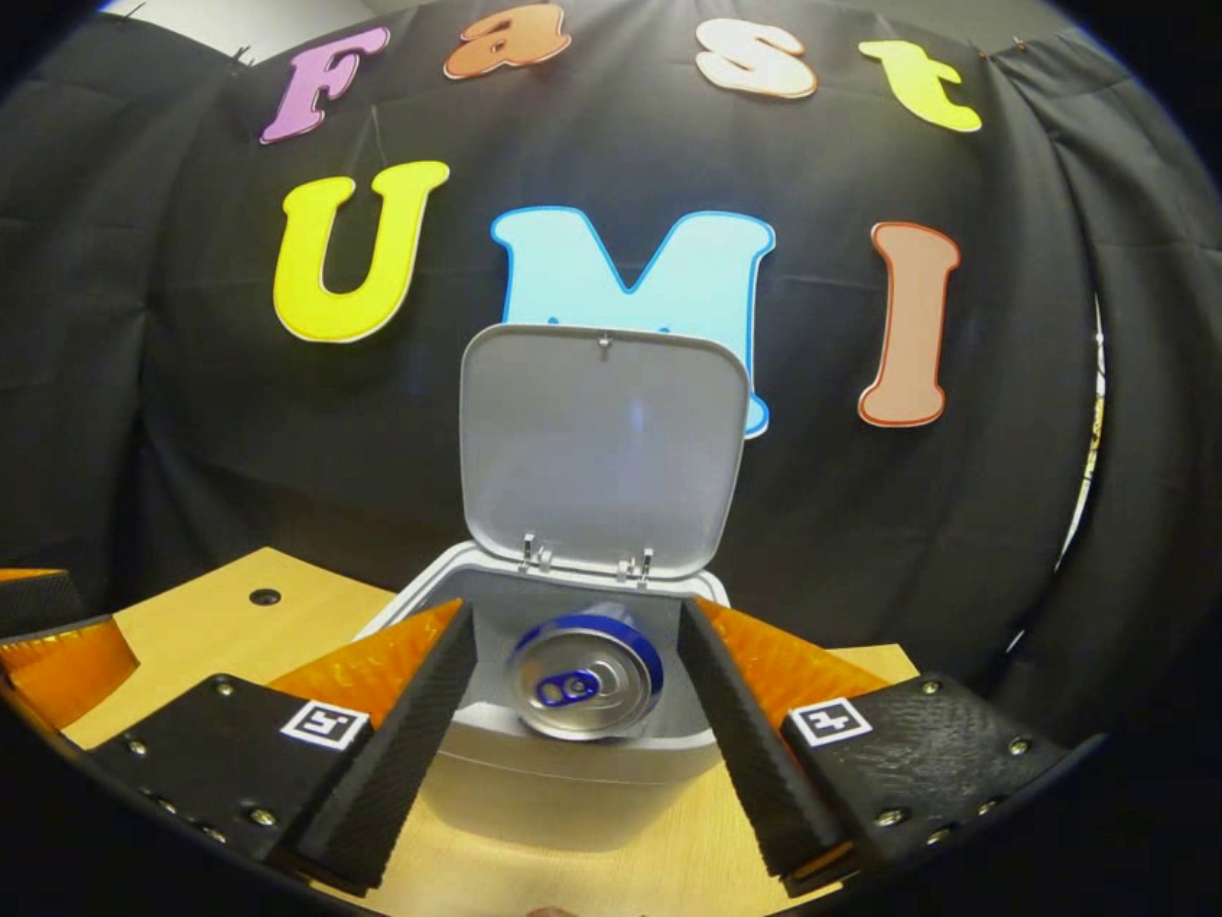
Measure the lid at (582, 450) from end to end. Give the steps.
Physical size ≈ 17.9 cm
Edges: (462, 440), (736, 463)
Apparent size = √((736 − 462)² + (463 − 440)²) = 275 px
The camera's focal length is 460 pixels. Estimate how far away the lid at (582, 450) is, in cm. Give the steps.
Depth = focal length × physical size / apparent size = 460 × 17.9 / 275 = 29.9 cm
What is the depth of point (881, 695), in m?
0.063
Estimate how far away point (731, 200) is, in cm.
46.6
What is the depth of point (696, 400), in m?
0.267
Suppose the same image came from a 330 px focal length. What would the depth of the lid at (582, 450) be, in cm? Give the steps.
Depth = focal length × physical size / apparent size = 330 × 17.9 / 275 = 21.5 cm
